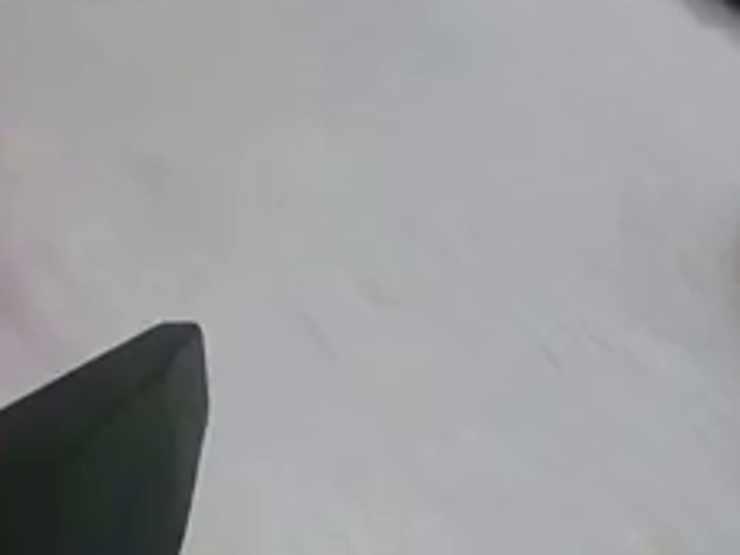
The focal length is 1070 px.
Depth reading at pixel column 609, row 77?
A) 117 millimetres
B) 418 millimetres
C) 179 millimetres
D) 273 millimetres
B

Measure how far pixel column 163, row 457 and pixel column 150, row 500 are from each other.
4 millimetres

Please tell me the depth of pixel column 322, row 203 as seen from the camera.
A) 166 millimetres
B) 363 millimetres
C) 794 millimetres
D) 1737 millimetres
B

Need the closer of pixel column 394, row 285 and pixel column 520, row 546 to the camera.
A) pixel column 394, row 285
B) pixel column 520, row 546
B

